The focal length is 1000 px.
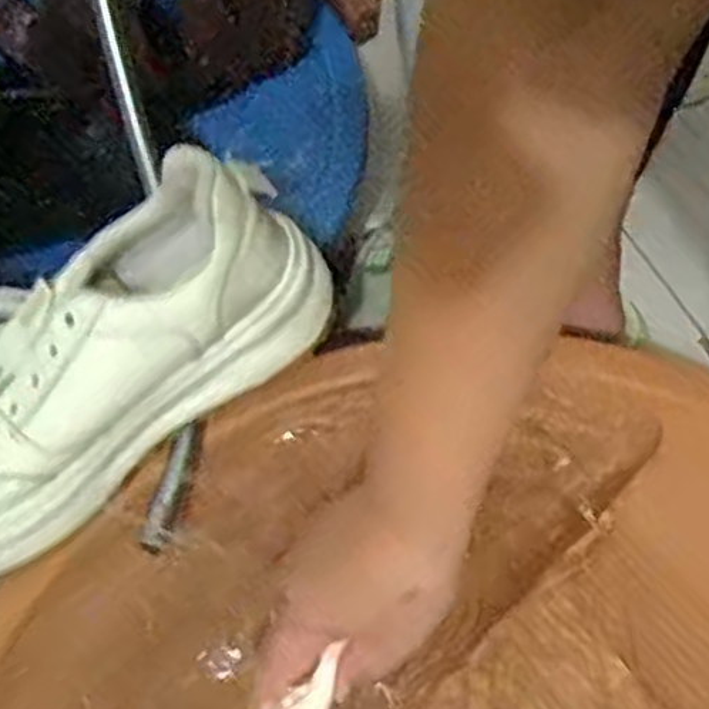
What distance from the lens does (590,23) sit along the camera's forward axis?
0.323 m

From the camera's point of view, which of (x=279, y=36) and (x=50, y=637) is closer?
(x=50, y=637)

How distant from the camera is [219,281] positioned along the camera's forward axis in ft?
1.467

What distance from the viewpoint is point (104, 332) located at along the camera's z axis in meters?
0.432

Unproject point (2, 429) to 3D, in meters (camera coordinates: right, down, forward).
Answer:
(-0.155, 0.033, 0.446)

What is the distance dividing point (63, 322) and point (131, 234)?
6.4cm

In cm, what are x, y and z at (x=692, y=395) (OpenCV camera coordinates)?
(16.9, 2.0, 49.0)

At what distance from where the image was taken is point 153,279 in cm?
49.8

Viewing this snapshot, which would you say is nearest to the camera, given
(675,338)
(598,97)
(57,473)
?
(598,97)

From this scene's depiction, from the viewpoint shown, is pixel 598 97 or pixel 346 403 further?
pixel 346 403

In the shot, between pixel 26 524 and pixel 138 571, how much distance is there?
0.213 feet

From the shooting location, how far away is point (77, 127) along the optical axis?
735 mm

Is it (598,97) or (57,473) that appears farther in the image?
(57,473)

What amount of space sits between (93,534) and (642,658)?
269 millimetres

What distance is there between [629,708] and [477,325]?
0.212 meters

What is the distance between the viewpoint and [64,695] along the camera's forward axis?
0.466 meters

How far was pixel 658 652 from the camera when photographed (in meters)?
0.453

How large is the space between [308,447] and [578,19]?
0.878 feet

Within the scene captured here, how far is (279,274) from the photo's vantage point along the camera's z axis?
0.468 meters

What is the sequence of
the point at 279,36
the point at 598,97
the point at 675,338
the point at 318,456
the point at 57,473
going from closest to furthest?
the point at 598,97 → the point at 57,473 → the point at 318,456 → the point at 675,338 → the point at 279,36

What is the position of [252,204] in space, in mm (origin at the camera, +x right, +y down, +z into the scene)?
(-45, -67, 449)

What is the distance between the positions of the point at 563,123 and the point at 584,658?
25.8 cm

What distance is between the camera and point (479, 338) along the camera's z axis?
1.170 ft
